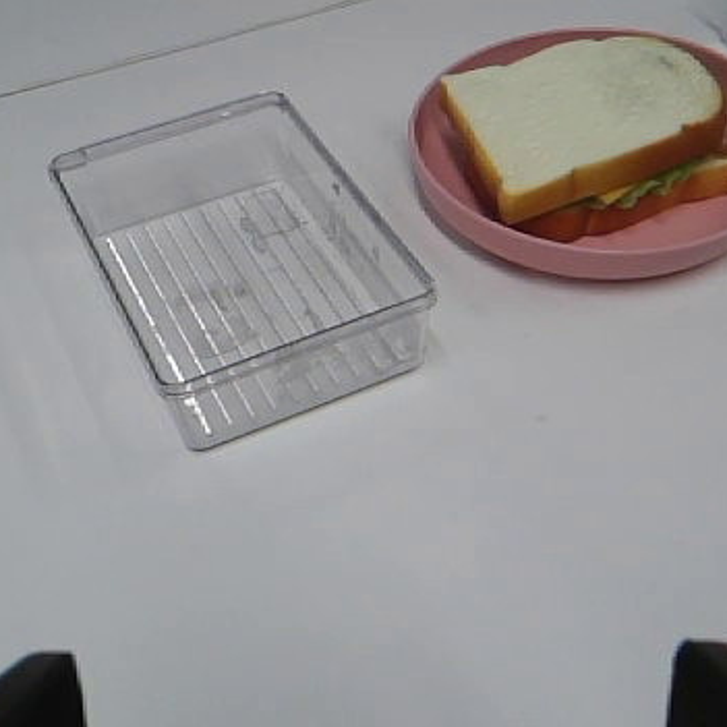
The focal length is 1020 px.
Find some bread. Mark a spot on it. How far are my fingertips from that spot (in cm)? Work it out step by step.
Where the fingertips would meet: pixel (370, 718), depth ≈ 12.1 cm
Bread: pixel (585, 117), depth ≈ 53.7 cm
Forward = object depth - fingertip depth = 53.7 - 12.1 = 41.6 cm
Right of the fingertips ≈ 11.2 cm
Down from the fingertips ≈ -20.6 cm
Distance = √(forward² + right² + down²) = √(41.6² + 11.2² + (-20.6)²) = 47.8 cm
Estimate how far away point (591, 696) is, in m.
0.38
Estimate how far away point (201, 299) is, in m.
0.53
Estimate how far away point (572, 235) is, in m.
0.54
